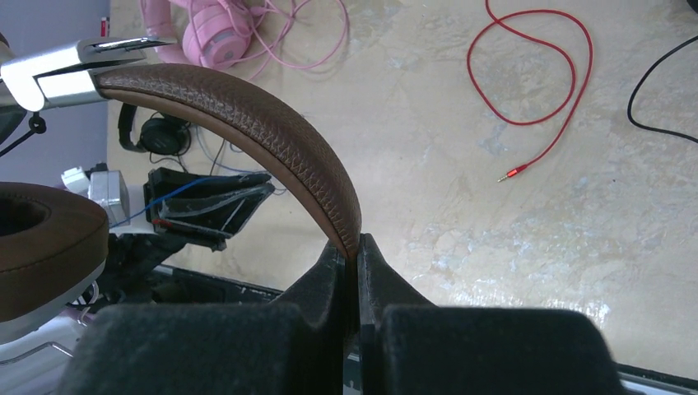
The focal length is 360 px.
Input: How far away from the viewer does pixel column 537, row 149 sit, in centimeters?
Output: 44 cm
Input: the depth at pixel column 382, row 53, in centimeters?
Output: 51 cm
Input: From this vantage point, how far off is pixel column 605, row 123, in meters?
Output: 0.41 m
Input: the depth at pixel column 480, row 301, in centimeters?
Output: 47 cm
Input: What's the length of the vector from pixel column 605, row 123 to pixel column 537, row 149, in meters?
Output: 0.08 m
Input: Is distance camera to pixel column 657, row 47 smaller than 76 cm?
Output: yes
